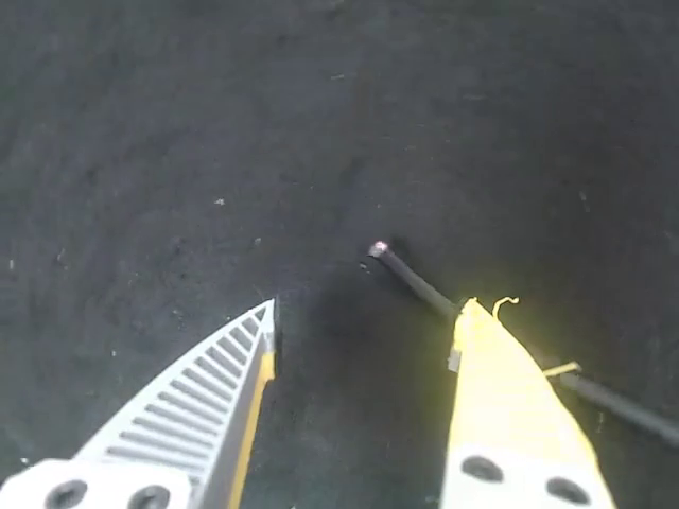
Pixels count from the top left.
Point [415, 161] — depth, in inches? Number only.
6.0
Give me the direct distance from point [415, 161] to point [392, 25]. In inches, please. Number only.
1.7
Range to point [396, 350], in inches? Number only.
6.1
